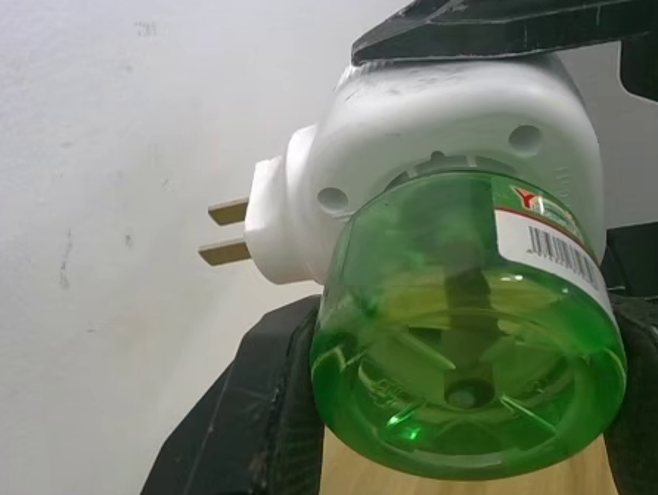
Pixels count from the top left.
Any idea how wide the round green liquid bottle is? Tell me briefly. -> Somewhere near 38 mm.
